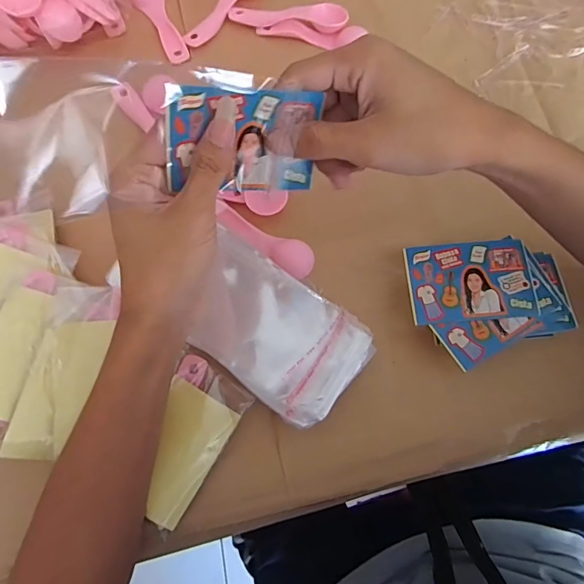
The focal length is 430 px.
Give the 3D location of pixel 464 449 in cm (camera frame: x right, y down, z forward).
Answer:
(12.8, 11.7, 31.9)

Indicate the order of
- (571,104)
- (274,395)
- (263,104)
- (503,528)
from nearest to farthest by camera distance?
(263,104)
(274,395)
(571,104)
(503,528)

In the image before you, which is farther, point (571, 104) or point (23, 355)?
point (571, 104)

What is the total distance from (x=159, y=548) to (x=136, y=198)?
241 millimetres

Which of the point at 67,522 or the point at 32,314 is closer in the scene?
the point at 67,522

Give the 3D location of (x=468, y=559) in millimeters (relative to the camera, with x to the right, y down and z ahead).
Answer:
(203, 309, 497)

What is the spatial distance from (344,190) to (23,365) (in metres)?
0.290

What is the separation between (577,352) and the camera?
0.331 metres

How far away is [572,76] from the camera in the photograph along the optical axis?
40.0 centimetres

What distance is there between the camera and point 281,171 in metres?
0.272

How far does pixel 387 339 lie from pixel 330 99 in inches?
7.21

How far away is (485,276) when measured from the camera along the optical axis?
32.2 cm

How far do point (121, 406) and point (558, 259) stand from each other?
32.8 cm

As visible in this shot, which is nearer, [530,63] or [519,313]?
[519,313]

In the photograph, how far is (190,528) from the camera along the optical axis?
0.309 m

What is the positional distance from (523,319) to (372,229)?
5.62 inches

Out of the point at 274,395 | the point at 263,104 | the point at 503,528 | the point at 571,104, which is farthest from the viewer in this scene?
the point at 503,528

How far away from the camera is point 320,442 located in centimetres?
33.2

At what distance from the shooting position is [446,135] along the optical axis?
22.9 cm

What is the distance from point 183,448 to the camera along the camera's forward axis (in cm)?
31.2

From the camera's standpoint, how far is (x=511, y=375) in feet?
1.083

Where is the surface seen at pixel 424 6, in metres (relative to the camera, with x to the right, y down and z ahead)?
(0.131, -0.283, 0.425)

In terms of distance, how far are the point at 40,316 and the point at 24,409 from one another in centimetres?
6.6
